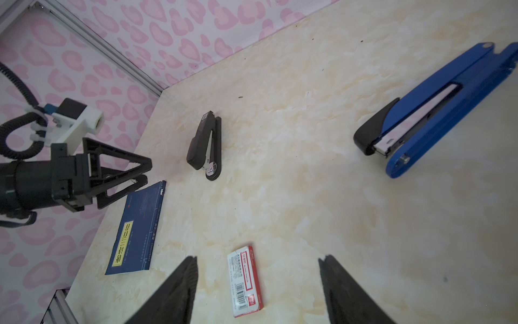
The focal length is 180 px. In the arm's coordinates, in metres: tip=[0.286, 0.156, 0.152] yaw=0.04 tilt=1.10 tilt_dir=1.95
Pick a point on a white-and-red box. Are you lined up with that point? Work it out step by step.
White-and-red box: at (245, 280)
Where the gripper would land if lowered straight down: (328, 270)
Offset right in the image ≈ -0.104 m
Offset up in the image ≈ -0.008 m
Image right, in the arm's axes = (cos(yaw), sin(yaw)) = (cos(0.04), sin(0.04)) = (0.999, 0.040)
Image up, in the arm's axes = (-sin(yaw), cos(yaw)) = (-0.040, 0.999)
Move = offset right × image right + offset up × image up = -0.104 × (0.999, 0.040) + (-0.008) × (-0.040, 0.999) = (-0.104, -0.012) m
Goal = tip + move = (0.286, 0.156) + (-0.104, -0.012) = (0.182, 0.144) m
Distance to move = √((-0.104)² + (-0.012)²) = 0.105 m
Lined up (within 0.02 m)? 0.105 ≥ 0.02, so no
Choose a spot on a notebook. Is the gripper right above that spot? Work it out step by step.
Notebook: at (137, 227)
Where the gripper would land if lowered straight down: (328, 270)
Offset right in the image ≈ -0.415 m
Offset up in the image ≈ 0.093 m
Image right, in the arm's axes = (cos(yaw), sin(yaw)) = (cos(0.04), sin(0.04)) = (0.999, 0.040)
Image up, in the arm's axes = (-sin(yaw), cos(yaw)) = (-0.040, 0.999)
Move = offset right × image right + offset up × image up = -0.415 × (0.999, 0.040) + 0.093 × (-0.040, 0.999) = (-0.418, 0.076) m
Goal = tip + move = (0.286, 0.156) + (-0.418, 0.076) = (-0.132, 0.232) m
Distance to move = √((-0.418)² + 0.076²) = 0.425 m
Lined up (within 0.02 m)? 0.425 ≥ 0.02, so no
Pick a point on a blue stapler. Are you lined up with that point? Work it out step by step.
Blue stapler: at (437, 112)
Where the gripper would land if lowered straight down: (328, 270)
Offset right in the image ≈ 0.142 m
Offset up in the image ≈ 0.130 m
Image right, in the arm's axes = (cos(yaw), sin(yaw)) = (cos(0.04), sin(0.04)) = (0.999, 0.040)
Image up, in the arm's axes = (-sin(yaw), cos(yaw)) = (-0.040, 0.999)
Move = offset right × image right + offset up × image up = 0.142 × (0.999, 0.040) + 0.130 × (-0.040, 0.999) = (0.137, 0.136) m
Goal = tip + move = (0.286, 0.156) + (0.137, 0.136) = (0.423, 0.292) m
Distance to move = √(0.137² + 0.136²) = 0.193 m
Lined up (within 0.02 m)? 0.193 ≥ 0.02, so no
